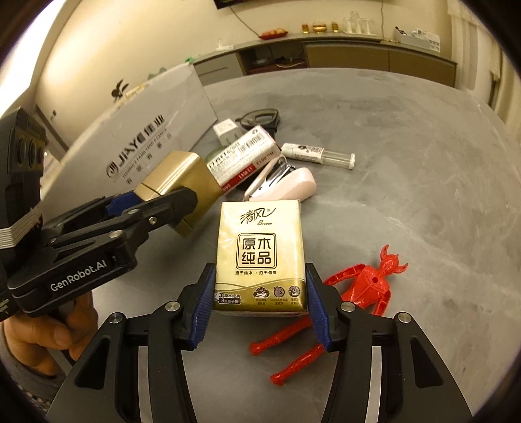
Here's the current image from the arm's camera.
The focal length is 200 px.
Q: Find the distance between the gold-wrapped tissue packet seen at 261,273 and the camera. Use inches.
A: 4.2 in from the camera.
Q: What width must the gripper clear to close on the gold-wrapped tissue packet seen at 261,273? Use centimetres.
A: Maybe 5.0 cm.
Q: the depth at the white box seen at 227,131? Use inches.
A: 9.5 in, roughly.
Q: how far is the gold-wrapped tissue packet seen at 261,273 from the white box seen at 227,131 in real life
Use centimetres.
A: Estimated: 20.1 cm.
